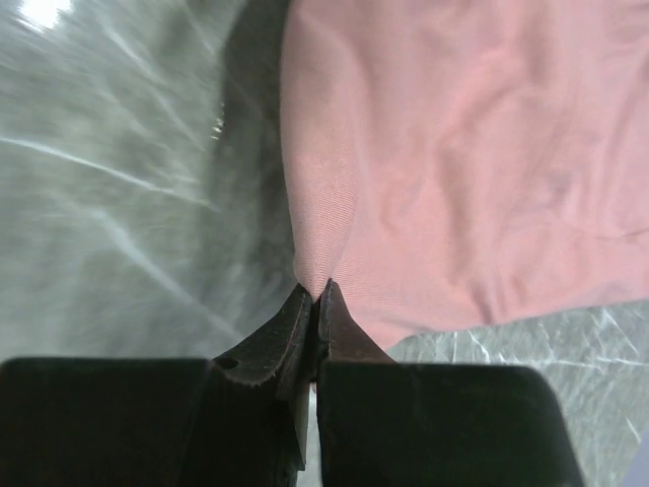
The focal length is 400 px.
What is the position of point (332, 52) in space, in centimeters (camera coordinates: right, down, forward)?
(0.0, -7.8, 16.5)

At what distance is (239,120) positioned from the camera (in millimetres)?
177

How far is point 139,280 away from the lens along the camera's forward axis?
0.565 feet

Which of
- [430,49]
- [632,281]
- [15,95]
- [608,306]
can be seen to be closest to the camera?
[15,95]

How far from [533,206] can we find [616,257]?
10.7 centimetres

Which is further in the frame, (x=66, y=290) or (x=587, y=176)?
(x=587, y=176)

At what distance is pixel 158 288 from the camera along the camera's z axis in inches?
6.96

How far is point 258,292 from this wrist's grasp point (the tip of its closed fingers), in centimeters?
5.9

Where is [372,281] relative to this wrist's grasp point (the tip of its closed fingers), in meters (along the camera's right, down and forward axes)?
(0.026, 0.002, 0.057)

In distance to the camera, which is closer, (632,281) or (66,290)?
(66,290)

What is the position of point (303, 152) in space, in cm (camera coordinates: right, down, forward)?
(-1.1, -3.4, 15.3)

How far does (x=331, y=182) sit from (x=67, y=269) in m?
0.111

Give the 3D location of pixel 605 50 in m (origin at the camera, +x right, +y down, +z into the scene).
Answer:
(0.179, -0.125, 0.259)

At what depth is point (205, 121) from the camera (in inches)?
6.71

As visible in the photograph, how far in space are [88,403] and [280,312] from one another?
0.254 feet

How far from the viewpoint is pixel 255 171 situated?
0.185 metres

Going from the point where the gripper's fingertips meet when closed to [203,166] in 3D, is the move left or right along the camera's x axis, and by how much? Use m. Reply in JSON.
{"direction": "left", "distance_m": 0.051}

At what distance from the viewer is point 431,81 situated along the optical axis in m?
0.201

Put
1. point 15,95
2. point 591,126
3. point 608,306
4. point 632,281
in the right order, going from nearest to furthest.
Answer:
point 15,95 < point 591,126 < point 632,281 < point 608,306

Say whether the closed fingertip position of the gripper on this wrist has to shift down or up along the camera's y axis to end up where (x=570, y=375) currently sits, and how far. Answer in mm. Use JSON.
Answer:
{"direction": "down", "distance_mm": 102}

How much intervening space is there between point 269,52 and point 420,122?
0.081 meters

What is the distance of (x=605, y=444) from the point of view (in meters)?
0.420

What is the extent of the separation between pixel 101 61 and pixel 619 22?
308 millimetres

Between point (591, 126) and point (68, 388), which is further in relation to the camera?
point (591, 126)

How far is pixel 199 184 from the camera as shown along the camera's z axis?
0.175 metres

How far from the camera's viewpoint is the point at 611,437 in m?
0.423

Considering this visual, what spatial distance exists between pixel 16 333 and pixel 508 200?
0.842ft
